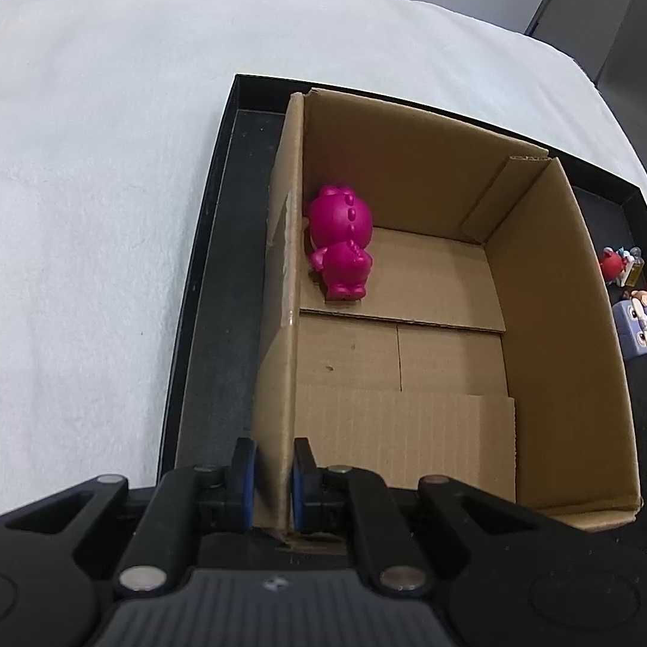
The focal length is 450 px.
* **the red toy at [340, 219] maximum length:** 60 millimeters.
